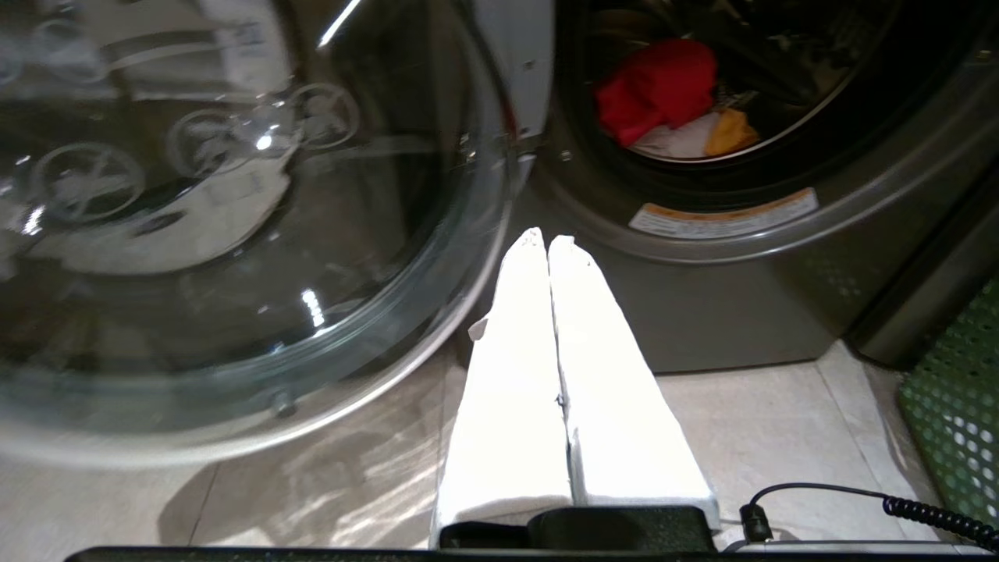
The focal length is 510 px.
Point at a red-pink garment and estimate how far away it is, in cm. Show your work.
Location: (653, 94)
Endpoints: (643, 49), (670, 127)
Size in pixels = √((670 − 643)² + (127 − 49)²) = 83 px
Actual size ≈ 11.3 cm
Distance = focal length × actual size ÷ size in pixels = 510 × 11.3 ÷ 83 = 69.4 cm
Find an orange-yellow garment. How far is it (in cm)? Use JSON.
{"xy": [734, 135], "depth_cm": 72.9}
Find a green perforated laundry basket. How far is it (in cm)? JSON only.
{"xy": [948, 399], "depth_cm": 72.6}
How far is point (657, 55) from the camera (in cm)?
68.3
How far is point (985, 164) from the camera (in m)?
0.601
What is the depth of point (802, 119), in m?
0.680
